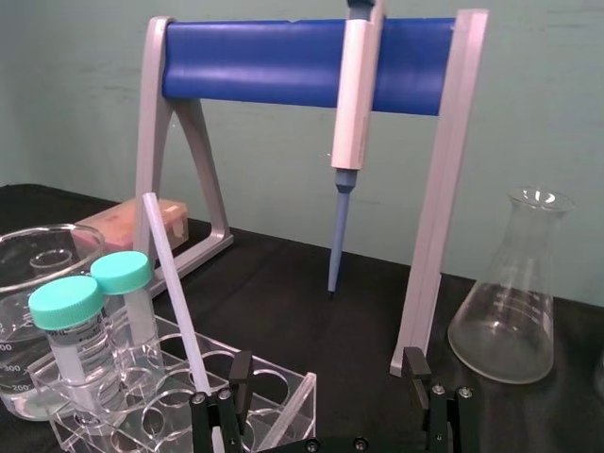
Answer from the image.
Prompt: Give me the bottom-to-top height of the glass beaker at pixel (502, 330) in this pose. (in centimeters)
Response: 15.2

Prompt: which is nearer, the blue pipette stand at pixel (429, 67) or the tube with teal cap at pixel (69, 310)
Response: tube with teal cap

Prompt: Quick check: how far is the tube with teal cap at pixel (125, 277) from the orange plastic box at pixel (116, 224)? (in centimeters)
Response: 26.5

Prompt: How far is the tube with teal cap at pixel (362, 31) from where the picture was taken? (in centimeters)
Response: 25.3

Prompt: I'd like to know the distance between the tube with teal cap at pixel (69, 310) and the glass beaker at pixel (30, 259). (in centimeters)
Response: 12.9

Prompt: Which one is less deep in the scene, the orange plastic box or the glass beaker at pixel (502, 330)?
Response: glass beaker

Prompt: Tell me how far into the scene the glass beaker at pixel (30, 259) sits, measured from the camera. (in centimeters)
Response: 28.6

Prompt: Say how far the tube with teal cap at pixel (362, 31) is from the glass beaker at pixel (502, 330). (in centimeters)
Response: 25.0

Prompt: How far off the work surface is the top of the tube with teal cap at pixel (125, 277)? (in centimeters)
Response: 12.8

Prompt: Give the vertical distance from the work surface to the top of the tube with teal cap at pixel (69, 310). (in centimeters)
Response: 12.9

